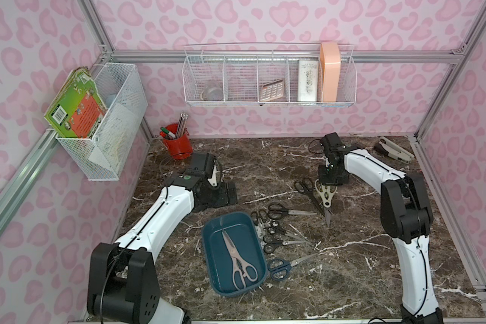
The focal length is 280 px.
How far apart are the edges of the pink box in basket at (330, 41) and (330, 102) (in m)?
0.18
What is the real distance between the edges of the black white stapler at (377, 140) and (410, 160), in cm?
14.9
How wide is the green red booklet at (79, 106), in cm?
15.1
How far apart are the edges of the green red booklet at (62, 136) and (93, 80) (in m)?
0.18
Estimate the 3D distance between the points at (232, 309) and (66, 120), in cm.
66.0
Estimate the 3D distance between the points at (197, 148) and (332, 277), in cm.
72.7
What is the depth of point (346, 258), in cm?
89.1
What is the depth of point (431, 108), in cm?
114.4
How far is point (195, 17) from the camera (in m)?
0.89
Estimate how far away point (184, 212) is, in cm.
59.1
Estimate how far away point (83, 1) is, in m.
0.82
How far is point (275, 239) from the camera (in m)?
0.93
